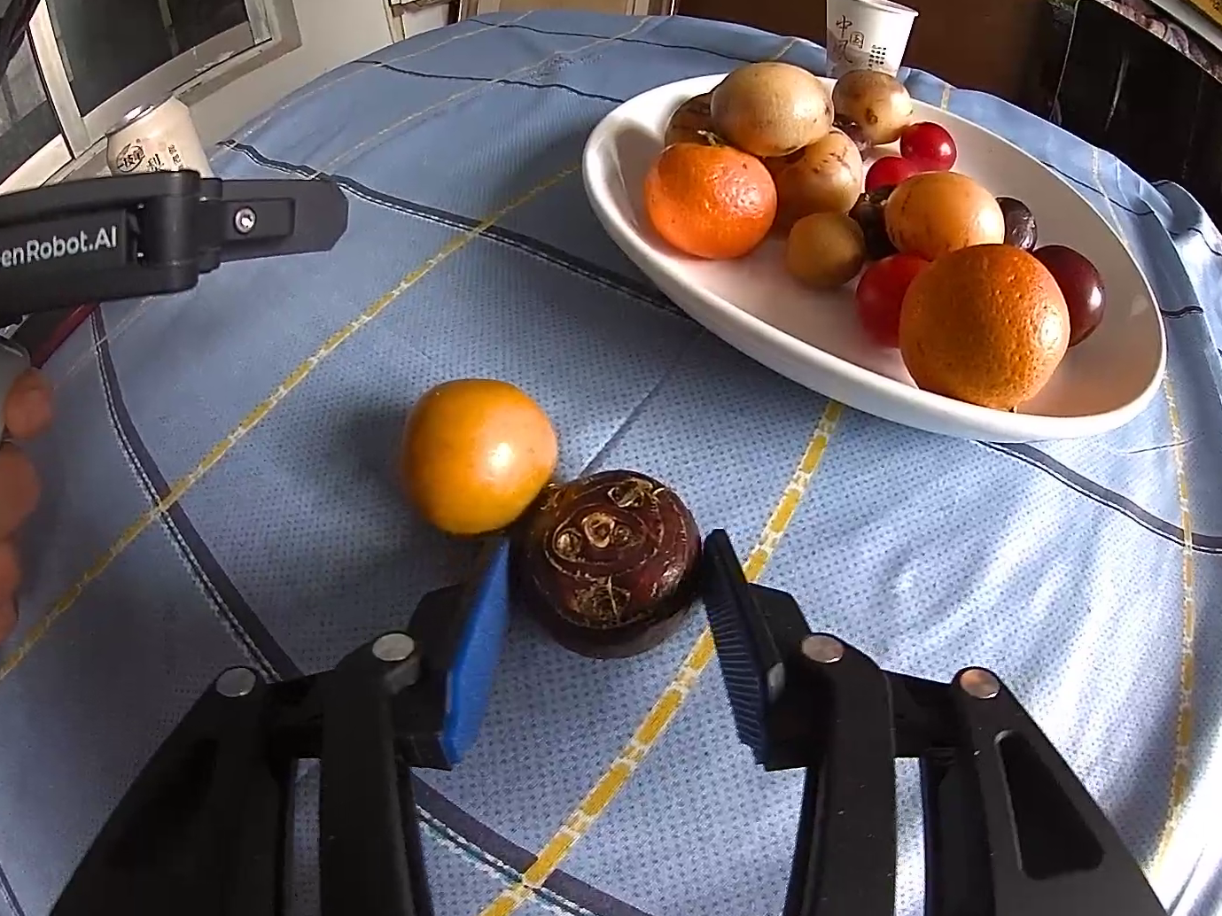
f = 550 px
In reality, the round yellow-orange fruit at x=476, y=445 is 3.6 cm wide.
